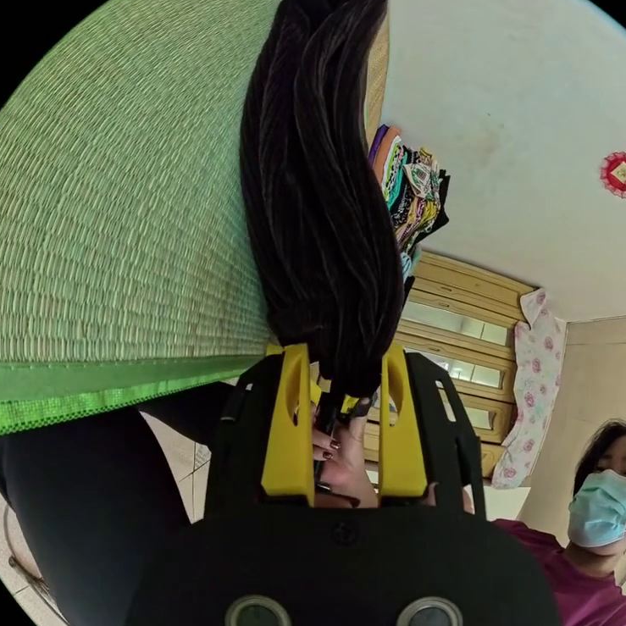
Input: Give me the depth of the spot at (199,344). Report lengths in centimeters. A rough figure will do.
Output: That's 21 cm.
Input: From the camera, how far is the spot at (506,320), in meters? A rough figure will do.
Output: The depth is 1.83 m.
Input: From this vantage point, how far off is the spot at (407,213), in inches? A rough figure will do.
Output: Around 37 in.
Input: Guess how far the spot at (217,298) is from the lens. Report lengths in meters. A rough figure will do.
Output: About 0.23 m from the camera.
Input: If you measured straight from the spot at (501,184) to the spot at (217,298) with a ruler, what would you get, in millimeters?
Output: approx 1607 mm
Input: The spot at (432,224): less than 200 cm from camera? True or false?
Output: True
